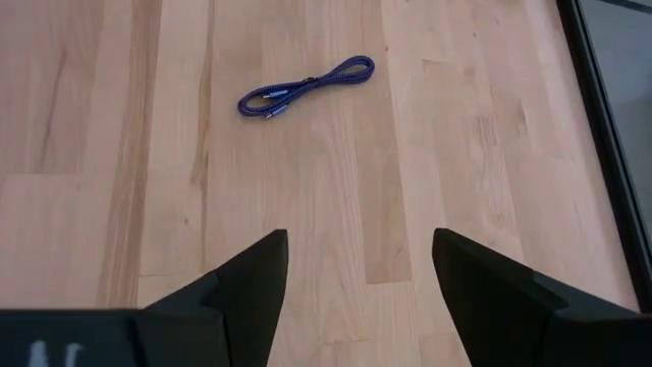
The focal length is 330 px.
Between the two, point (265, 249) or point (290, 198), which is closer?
point (265, 249)

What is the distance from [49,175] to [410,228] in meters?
0.306

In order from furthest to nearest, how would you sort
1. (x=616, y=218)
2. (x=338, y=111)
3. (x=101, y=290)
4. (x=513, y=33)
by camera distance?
(x=513, y=33) → (x=616, y=218) → (x=338, y=111) → (x=101, y=290)

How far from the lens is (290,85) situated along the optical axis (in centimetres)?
31.7

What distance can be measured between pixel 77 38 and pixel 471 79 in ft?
1.334

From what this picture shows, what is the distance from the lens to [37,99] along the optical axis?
26.3cm

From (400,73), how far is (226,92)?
19.1 centimetres

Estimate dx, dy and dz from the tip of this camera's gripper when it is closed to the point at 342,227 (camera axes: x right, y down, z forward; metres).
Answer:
(0.003, 0.020, 0.197)

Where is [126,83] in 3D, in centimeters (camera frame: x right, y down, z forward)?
(-17.4, -8.9, 28.5)

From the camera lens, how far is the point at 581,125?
43.8cm

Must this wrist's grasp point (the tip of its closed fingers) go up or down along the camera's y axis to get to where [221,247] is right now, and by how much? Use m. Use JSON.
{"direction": "down", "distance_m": 0.031}

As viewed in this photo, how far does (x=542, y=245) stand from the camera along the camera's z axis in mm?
368

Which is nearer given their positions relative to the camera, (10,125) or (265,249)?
(265,249)

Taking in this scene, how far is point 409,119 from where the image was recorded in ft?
1.178

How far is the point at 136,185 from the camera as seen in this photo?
267 mm

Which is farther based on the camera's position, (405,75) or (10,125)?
(405,75)

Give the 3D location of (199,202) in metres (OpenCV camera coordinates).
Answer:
(-0.108, 0.013, 0.277)

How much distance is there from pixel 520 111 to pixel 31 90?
499 mm

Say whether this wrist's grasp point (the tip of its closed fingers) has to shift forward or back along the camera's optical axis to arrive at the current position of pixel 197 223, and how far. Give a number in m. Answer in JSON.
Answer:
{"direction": "forward", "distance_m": 0.163}

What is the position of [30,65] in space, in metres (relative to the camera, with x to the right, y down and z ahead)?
(-0.242, -0.098, 0.267)

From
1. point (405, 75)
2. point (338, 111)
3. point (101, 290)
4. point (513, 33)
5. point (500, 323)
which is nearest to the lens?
point (500, 323)

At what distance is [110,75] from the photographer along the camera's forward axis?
0.283m

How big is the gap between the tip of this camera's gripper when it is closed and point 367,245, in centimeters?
20.4

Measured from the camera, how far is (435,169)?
0.353 metres

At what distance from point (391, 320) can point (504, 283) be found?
9.80 inches

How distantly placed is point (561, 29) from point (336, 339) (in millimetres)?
528

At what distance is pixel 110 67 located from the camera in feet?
0.934
